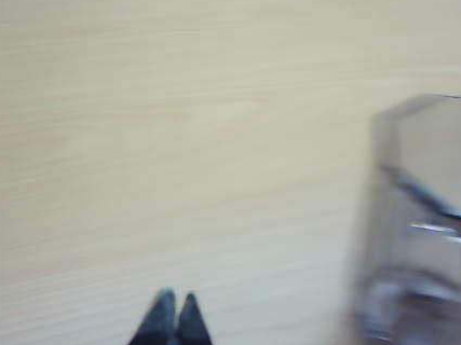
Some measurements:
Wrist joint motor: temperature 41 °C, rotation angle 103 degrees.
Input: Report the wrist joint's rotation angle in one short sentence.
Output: The wrist joint's rotation angle is 103 degrees.
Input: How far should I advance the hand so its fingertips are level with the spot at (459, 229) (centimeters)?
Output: about 6 cm
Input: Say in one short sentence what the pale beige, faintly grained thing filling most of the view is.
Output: It is a light wood-look surface.
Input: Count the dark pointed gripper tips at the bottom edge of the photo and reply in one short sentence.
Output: There are two dark pointed gripper tips.
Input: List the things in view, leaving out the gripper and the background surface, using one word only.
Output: Container
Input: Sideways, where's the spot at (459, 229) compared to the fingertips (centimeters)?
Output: right: 8 cm
